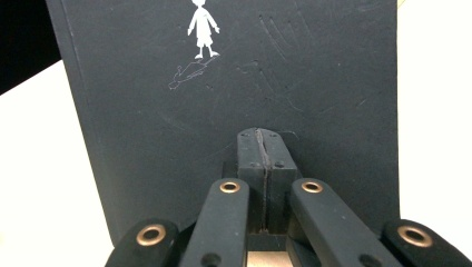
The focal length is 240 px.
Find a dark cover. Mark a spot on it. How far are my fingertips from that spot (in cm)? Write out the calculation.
Where the fingertips would meet: pixel (254, 147), depth ≈ 11.2 cm
Dark cover: pixel (298, 80), depth ≈ 11.1 cm
Ahead = object depth − fingertip depth = 11.1 − 11.2 = -0.1 cm
Right of the fingertips ≈ 2.0 cm
Down from the fingertips ≈ -3.1 cm
Straight-line distance = √(ahead² + right² + down²) = √((-0.1)² + 2.0² + (-3.1)²) = 3.7 cm
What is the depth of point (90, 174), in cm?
20.7
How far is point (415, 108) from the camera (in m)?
0.174
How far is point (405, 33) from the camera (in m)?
0.236
